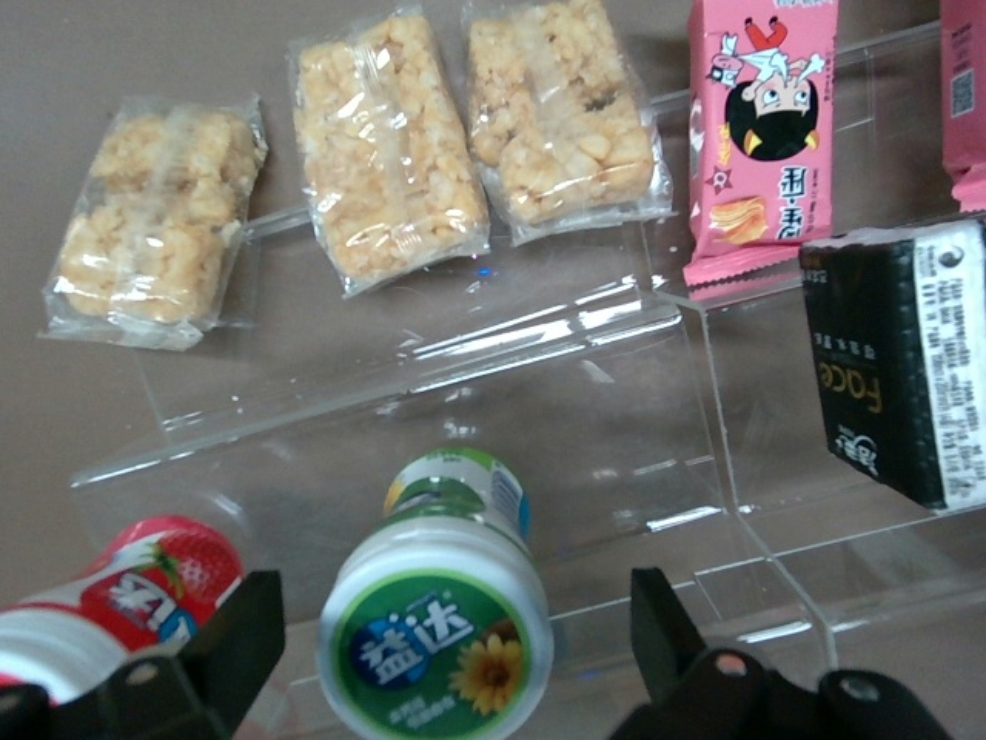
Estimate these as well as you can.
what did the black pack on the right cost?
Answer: Can't tell from the photo
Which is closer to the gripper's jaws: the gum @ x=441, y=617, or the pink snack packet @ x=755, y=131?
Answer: gum
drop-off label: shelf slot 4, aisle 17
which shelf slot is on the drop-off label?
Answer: Slot 4
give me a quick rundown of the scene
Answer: Packaged snacks and small goods are laid out on a clear plastic holder over a brownish surface. There are puffed-grain bars in clear wrappers, pink packets, a black pack and two plastic bottles with printed labels. Black gripper fingers show at the bottom edge.
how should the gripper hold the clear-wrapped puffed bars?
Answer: Gently by the sides, they may crumble
